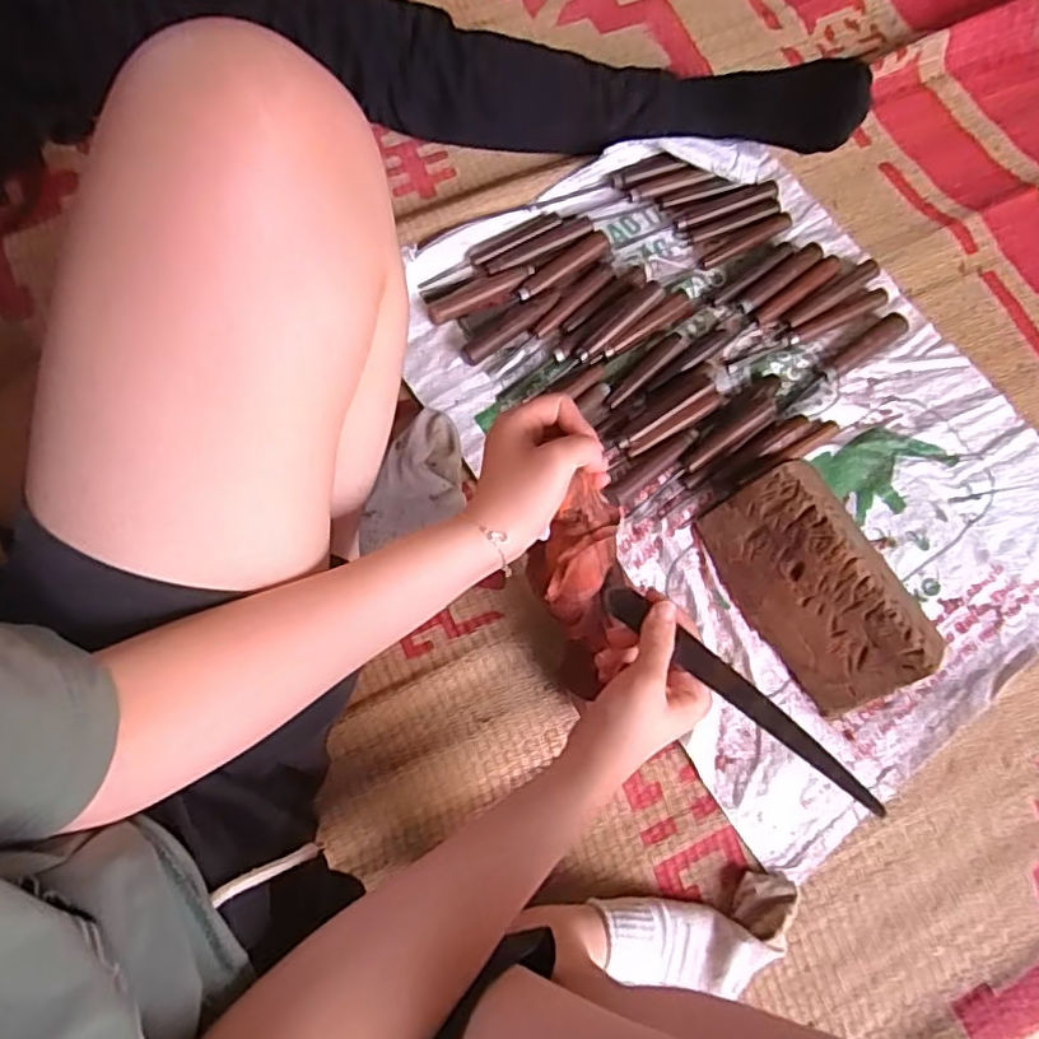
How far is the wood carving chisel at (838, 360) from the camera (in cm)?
70.3
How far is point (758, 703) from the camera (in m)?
0.431
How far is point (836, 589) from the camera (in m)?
0.581
